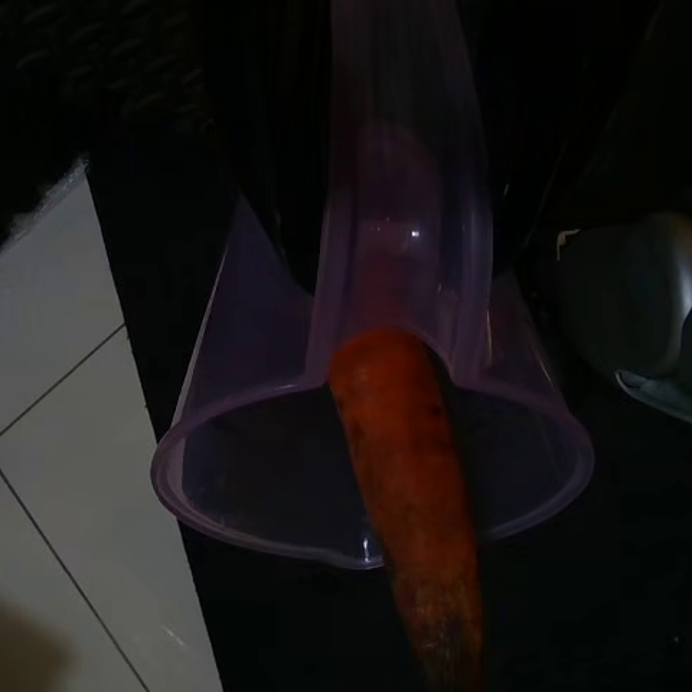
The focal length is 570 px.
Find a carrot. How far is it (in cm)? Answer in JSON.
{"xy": [402, 402], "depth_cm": 9.2}
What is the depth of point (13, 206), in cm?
70.3
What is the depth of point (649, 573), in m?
0.563
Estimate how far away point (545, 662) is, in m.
0.570
